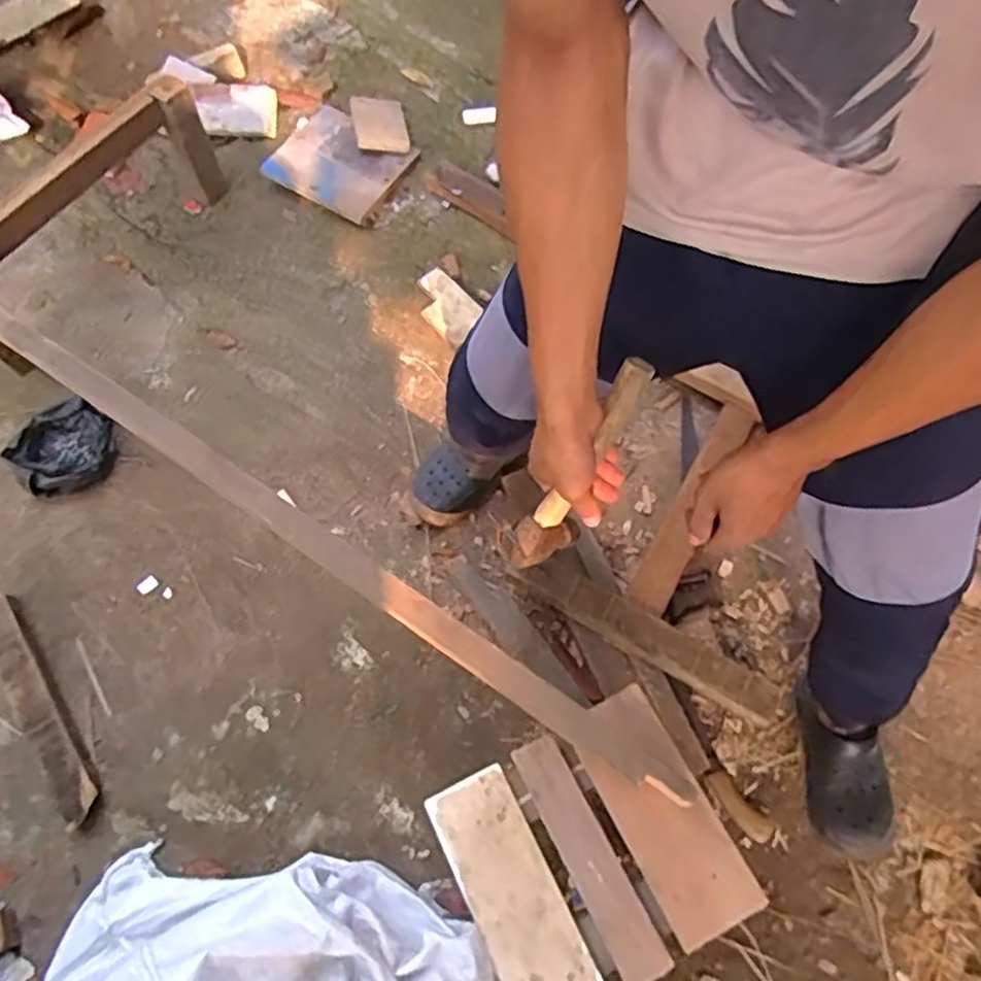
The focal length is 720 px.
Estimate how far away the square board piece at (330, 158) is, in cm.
161.8
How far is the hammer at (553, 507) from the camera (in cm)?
63.8
